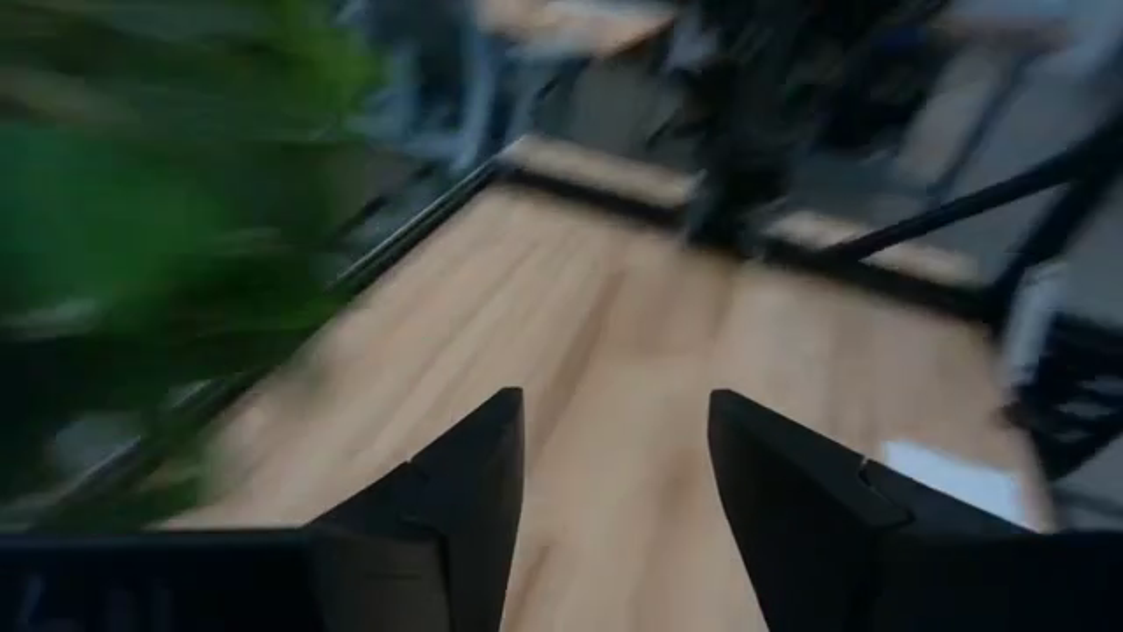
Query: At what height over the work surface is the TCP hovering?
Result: 33.3 cm
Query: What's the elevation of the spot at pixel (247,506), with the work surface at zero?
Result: 0.0 cm
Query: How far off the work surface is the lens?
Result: 41.5 cm
